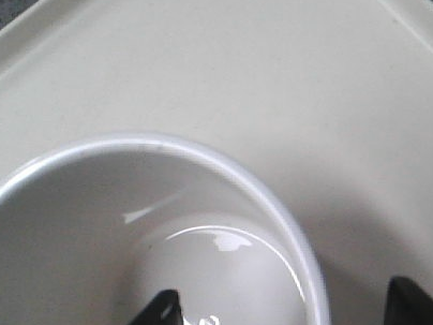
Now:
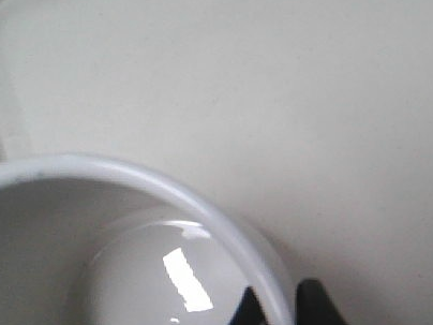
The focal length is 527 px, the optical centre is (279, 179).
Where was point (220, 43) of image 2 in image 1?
[130, 96]
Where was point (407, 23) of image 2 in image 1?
[294, 12]
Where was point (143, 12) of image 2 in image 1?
[53, 96]
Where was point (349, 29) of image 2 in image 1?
[243, 38]
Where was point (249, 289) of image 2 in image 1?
moved
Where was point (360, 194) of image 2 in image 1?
[307, 182]
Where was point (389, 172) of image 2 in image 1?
[327, 151]
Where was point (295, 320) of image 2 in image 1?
on the gripper
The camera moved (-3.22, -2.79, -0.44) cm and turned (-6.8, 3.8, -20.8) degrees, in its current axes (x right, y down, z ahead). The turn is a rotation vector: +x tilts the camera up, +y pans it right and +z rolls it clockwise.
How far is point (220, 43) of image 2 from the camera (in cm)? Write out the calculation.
In image 1: (130, 96)
Lens distortion: small
With the camera's turn undone = (130, 96) rotated by (6.8, -3.8, 20.8) degrees = (140, -28)
Parallax in x = 140 - 220 = -80 px
Pixels from centre = 140 - 279 = -139 px
Depth = (focal length × move right - pixels from centre × move ahead) / parallax = (527 × (-3.22) - (-139) × (-0.44)) / (-80) = (-1696.94 - 61.16) / (-80) = -1758.1 / (-80) = 22.0 cm
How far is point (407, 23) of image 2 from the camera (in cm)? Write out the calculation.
In image 1: (294, 12)
Lens distortion: small
With the camera's turn undone = (294, 12) rotated by (6.8, -3.8, 20.8) degrees = (332, -47)
Parallax in x = 332 - 407 = -75 px
Pixels from centre = 332 - 279 = 53 px
Depth = (focal length × move right - pixels from centre × move ahead) / parallax = (527 × (-3.22) - 53 × (-0.44)) / (-75) = (-1696.94 - (-23.32)) / (-75) = -1673.62 / (-75) = 22.3 cm
